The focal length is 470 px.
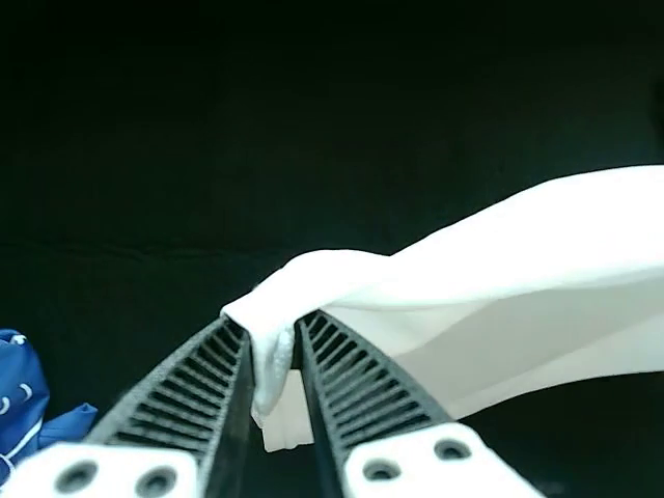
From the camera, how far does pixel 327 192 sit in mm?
401

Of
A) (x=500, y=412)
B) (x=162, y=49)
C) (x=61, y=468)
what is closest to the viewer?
(x=61, y=468)

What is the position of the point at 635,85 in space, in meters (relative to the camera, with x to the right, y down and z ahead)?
(0.285, -0.142, 0.426)

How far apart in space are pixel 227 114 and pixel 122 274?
0.17m

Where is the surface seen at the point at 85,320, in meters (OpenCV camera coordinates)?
(-0.182, 0.060, 0.368)

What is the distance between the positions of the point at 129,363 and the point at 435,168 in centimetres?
29.1

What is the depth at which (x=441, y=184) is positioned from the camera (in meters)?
0.40

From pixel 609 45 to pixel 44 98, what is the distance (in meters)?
0.53

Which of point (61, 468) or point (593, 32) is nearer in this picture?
point (61, 468)

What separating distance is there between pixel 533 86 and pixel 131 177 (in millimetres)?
368

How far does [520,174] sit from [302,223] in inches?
7.41

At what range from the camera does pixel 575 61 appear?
0.44 m

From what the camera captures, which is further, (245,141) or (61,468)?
(245,141)

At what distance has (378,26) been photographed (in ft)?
1.51

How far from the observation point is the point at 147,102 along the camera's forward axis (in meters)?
0.43

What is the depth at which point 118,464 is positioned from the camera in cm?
7.2

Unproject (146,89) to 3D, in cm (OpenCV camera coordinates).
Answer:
(-16.1, -14.1, 43.8)

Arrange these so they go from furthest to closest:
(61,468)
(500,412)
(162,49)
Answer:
(162,49) → (500,412) → (61,468)

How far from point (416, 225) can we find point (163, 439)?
0.33 metres

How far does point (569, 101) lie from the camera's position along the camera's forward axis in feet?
1.39

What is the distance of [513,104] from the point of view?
0.42 meters

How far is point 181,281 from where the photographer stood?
378 millimetres
